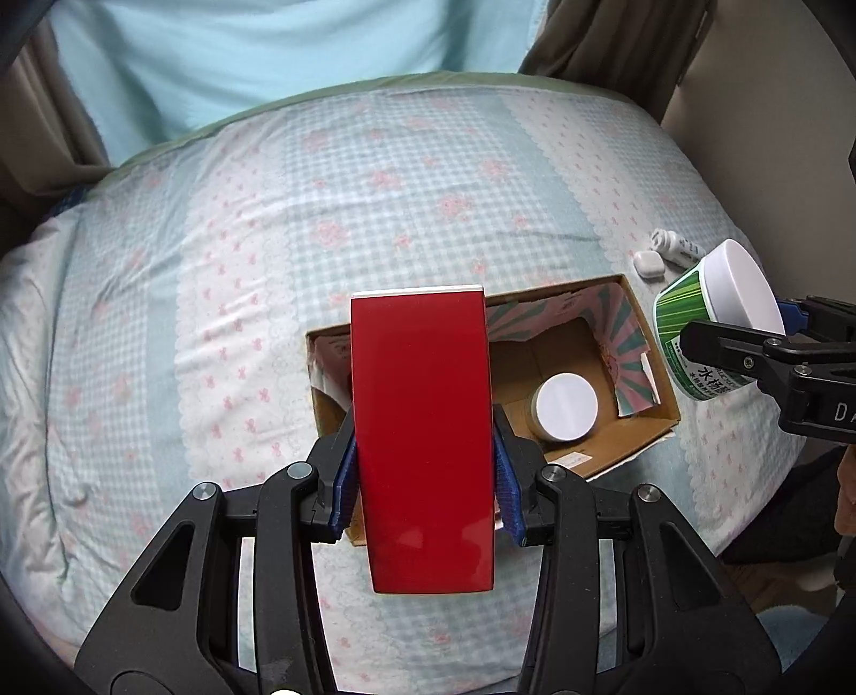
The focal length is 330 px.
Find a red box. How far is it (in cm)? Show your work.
Location: (423, 445)
Opposite edges: (356, 443), (491, 438)
Size in the image = √((491 - 356)² + (443 - 438)²) = 135 px
True size ≈ 4.1 cm
Distance from the camera = focal length · true size / size in the image = 330 · 4.1 / 135 = 10.0 cm
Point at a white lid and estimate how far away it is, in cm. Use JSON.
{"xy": [566, 399], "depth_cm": 30.3}
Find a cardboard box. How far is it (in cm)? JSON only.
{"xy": [568, 346], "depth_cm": 36.5}
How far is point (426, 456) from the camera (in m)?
0.10
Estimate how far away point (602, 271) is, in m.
0.41
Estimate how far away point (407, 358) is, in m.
0.10
